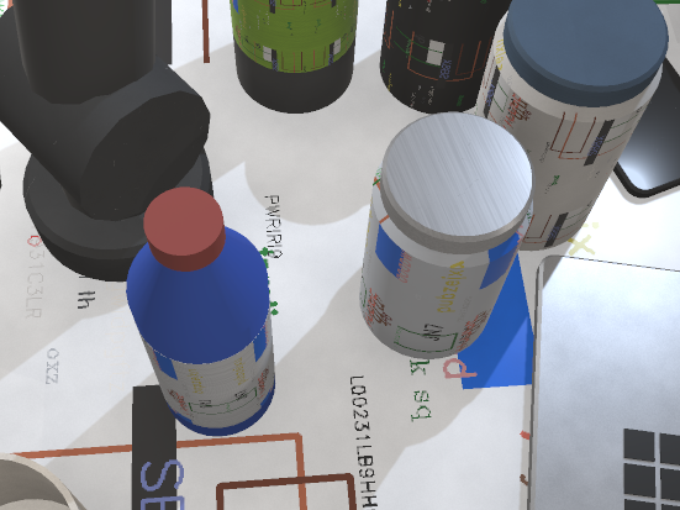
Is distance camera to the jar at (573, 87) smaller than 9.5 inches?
No
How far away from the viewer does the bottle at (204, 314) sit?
14.9 inches
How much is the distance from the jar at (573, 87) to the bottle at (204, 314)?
7.6 inches
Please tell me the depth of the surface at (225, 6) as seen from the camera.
25.0 inches
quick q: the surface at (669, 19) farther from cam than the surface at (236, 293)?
Yes
